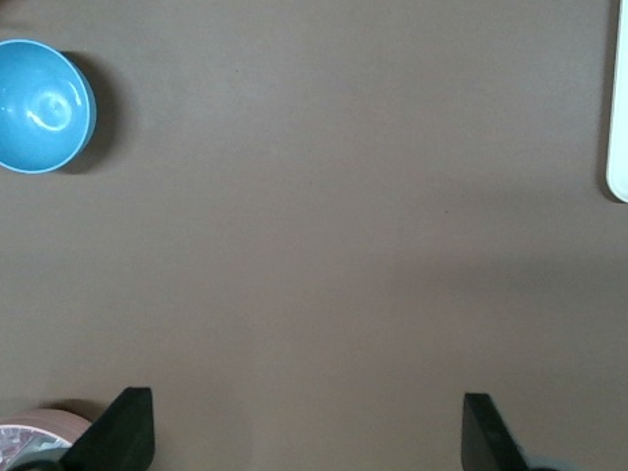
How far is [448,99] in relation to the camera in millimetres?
567

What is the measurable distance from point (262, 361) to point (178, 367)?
10.3 cm

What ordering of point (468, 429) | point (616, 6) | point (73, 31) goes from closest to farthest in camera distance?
point (468, 429) → point (616, 6) → point (73, 31)

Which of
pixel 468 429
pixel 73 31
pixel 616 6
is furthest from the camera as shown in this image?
pixel 73 31

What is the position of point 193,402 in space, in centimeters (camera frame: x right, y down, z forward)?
(-14.8, 20.5, 65.9)

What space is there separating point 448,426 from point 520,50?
0.448 m

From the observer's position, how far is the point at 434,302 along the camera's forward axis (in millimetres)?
613

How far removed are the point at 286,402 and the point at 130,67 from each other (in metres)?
0.430

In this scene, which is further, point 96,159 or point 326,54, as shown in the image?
point 96,159

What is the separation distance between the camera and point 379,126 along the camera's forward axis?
578 millimetres

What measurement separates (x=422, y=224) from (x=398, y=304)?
0.325 feet

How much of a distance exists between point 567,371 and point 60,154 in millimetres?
634

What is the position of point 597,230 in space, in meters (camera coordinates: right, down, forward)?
(0.325, -0.006, 0.584)

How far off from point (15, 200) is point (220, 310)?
0.269m

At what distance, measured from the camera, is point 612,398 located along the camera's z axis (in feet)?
2.039

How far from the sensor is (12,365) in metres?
0.666

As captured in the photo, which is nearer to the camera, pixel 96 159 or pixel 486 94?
pixel 486 94

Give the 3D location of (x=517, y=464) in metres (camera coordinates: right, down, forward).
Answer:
(0.045, 0.051, 0.115)

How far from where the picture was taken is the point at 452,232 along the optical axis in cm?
59.6

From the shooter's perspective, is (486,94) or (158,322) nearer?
(486,94)

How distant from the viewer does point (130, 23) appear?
57.5 cm

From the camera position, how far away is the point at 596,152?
0.567 metres

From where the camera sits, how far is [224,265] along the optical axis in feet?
2.042
